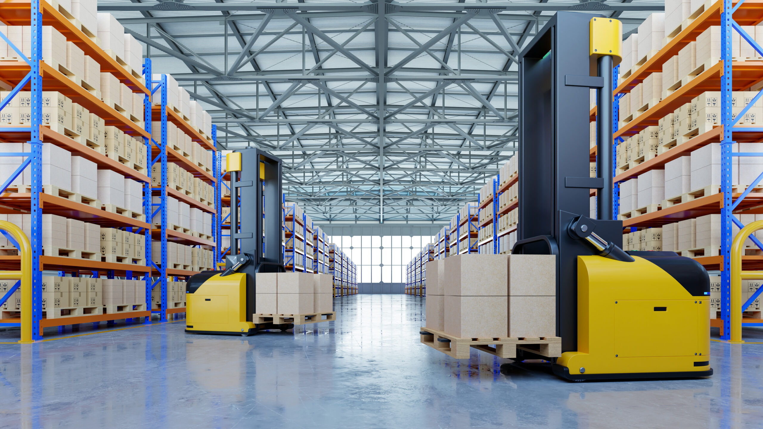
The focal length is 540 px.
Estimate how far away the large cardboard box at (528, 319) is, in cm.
385.2
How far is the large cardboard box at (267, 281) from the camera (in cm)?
723.8
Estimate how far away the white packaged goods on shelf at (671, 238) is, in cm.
710.2
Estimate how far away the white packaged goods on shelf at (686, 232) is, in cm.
672.3
